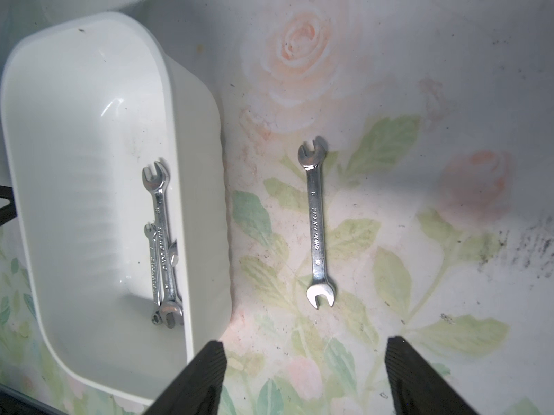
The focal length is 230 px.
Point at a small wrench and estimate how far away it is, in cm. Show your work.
Location: (311, 159)
Opposite edges: (312, 152), (320, 294)
Span in pixels = √((320 − 312)² + (294 − 152)²) = 142 px
Physical span ≈ 10.5 cm
Distance = focal length × physical span / span in pixels = 230 × 10.5 / 142 = 17.0 cm
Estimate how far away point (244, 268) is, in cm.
20.9
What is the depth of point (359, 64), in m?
0.16
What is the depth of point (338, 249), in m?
0.18
